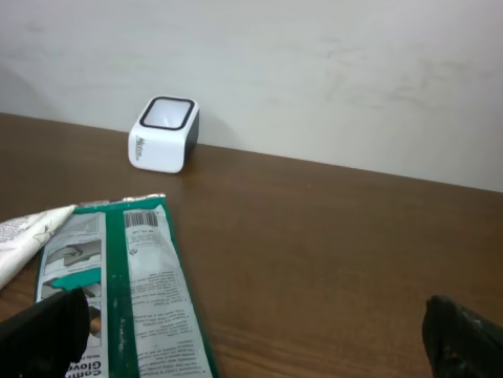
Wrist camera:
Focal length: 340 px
Operator: Suppose a toy car drives from the barcode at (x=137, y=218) straight to the photo's left side. Does it have to cross the middle of the photo?
1. no
2. yes
Robot: 1.
Operator: To slide the barcode toward the centre of the photo, which side of it should I push, left or right?
1. left
2. right
Robot: 1.
